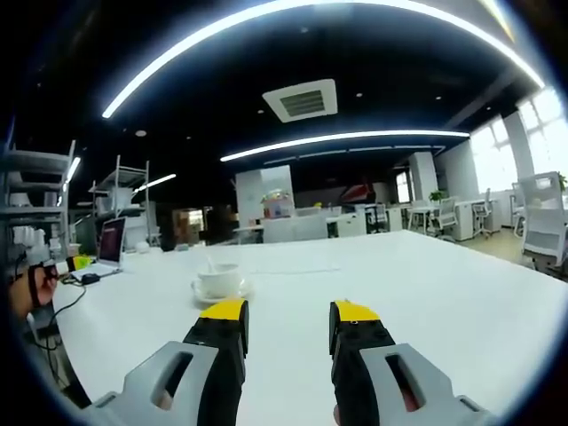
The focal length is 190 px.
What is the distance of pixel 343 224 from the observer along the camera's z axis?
311.7 centimetres

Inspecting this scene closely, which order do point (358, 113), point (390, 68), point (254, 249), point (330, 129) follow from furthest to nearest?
point (330, 129), point (358, 113), point (390, 68), point (254, 249)

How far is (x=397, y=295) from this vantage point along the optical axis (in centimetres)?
29.1

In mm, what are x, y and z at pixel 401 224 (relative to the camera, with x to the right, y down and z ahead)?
(3412, 287, 4935)

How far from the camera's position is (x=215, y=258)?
0.852 metres

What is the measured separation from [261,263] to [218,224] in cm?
523.7

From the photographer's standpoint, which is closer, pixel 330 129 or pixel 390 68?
pixel 390 68

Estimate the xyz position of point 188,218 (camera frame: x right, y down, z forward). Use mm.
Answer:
(-3071, 129, 5202)

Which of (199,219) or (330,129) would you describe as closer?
(330,129)

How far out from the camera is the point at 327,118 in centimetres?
308.7

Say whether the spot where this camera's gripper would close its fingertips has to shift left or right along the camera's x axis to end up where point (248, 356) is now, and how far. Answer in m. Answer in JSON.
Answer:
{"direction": "left", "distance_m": 0.063}

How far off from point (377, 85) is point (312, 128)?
5.377ft

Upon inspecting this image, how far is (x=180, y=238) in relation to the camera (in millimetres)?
5010

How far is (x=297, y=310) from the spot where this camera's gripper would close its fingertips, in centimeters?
22.4

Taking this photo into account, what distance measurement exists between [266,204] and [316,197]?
1.621 m

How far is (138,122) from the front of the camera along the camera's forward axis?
204.4 centimetres

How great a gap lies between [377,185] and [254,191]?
378.3 cm

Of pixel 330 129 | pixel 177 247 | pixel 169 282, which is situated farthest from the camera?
pixel 330 129

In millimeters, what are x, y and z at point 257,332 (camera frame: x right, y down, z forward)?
(-48, 184, 249)

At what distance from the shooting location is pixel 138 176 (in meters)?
2.178

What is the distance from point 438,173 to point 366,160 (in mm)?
2827

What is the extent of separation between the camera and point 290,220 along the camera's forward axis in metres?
1.316

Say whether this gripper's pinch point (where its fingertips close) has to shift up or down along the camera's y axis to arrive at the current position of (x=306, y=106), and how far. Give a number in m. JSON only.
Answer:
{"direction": "up", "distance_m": 1.639}

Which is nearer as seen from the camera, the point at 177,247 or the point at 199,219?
the point at 177,247

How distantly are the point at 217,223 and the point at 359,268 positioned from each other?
5567 mm

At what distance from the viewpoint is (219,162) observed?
15.381 ft

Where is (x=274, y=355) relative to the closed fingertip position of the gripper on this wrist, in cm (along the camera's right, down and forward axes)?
(-2.9, 12.6, 6.4)
